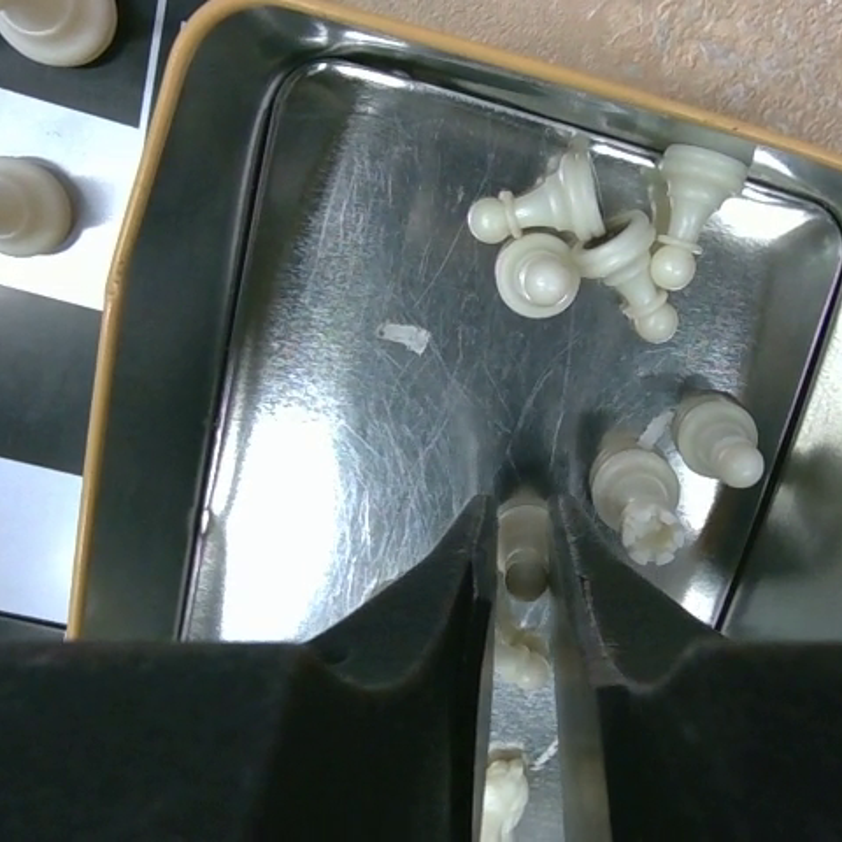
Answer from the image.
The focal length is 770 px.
Between the cream-white pawn at column 714, row 430 and the white pawn at column 2, row 206, the one that comes first in depth is the white pawn.
Side to side, the width of the cream-white pawn at column 714, row 430 is about 1.6 centimeters.
The direct distance between the cream-white pawn at column 714, row 430 and the white pawn at column 2, row 206 works out to 12.7 centimeters.
